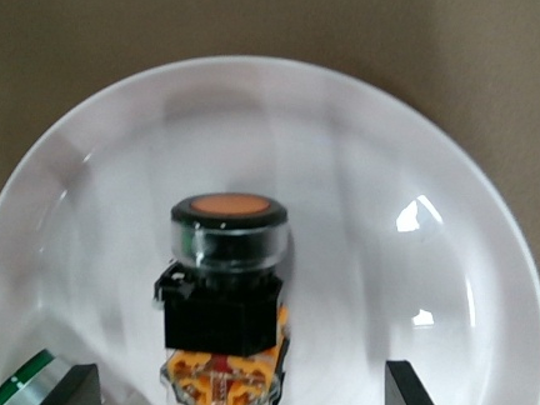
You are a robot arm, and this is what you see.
What's the distance from the claw tips to the orange switch near (229, 294) (centimeters)?
It's 4.1 cm.
In this image, is the white plate near (473, 268) less than 5 cm from the tips of the fingers?
No
